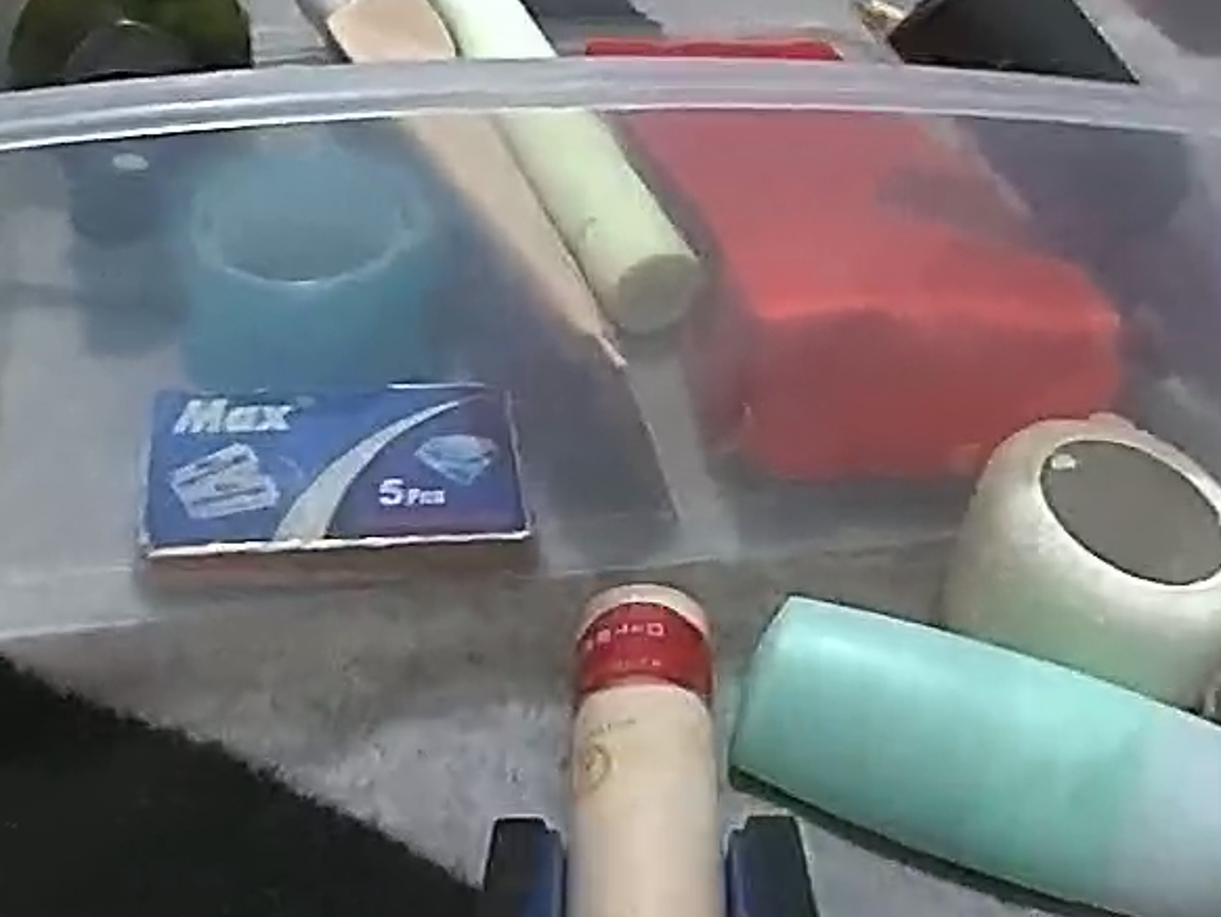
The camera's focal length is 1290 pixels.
From the camera's view, which side of the white tape roll located at <1100, 548> faces away from the blue tape roll located at <309, 244>, left or right, so a sideways reach there won't hit the blue tape roll located at <309, 244>? Format: JSON
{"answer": "right"}
Gust hitting the blue tape roll located at <309, 244> on its centre-facing side: would it move right or left in the photo? Format: JSON
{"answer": "left"}
If objects were handed over in order from the top of the image to the bottom, which of the white tape roll located at <1100, 548> or the blue tape roll located at <309, 244> would be handed over last? Format: JSON
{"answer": "the white tape roll"}
Suppose the image is mirrored top-to-bottom; is the blue tape roll located at <309, 244> then positioned higher in it than the white tape roll located at <1100, 548>? Format: JSON
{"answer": "no"}
